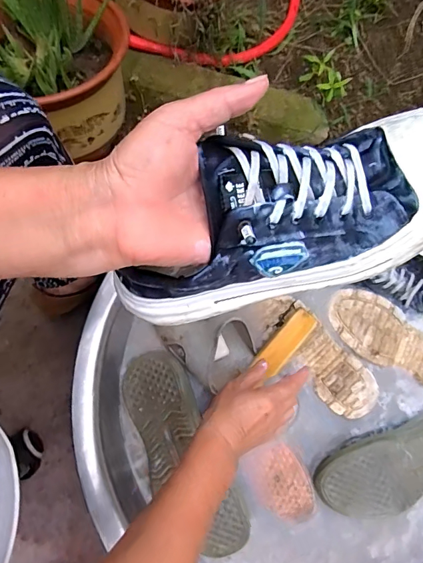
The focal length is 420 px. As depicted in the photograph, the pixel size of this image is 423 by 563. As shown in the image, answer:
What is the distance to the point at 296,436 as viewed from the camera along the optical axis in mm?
602

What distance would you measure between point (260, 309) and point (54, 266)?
1.421 ft

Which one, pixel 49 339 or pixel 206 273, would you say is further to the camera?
pixel 49 339

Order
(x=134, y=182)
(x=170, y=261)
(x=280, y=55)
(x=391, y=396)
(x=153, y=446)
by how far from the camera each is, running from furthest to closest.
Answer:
(x=280, y=55)
(x=391, y=396)
(x=153, y=446)
(x=170, y=261)
(x=134, y=182)

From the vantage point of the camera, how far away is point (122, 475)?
589mm

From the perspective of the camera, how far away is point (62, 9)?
0.59m

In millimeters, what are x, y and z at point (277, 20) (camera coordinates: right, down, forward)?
(152, -599, 934)

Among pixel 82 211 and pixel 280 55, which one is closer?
pixel 82 211

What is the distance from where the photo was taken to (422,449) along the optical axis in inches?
22.85

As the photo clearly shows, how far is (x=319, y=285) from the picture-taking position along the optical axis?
1.002 feet

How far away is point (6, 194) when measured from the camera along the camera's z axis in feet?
0.77

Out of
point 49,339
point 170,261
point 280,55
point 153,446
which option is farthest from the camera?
point 280,55

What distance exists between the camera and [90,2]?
0.65 meters

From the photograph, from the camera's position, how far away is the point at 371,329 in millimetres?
632

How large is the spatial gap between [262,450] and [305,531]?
0.12 meters

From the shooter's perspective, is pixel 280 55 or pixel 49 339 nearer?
pixel 49 339

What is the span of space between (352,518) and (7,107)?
0.63 m

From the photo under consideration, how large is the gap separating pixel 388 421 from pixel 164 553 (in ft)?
1.33

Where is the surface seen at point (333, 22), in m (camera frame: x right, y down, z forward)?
(0.277, -0.591, 0.919)

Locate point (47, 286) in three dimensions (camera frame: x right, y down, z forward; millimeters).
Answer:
(-222, 6, 584)

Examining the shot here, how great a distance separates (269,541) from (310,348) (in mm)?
266

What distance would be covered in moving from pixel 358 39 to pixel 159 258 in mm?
948

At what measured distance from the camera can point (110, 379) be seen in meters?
0.61
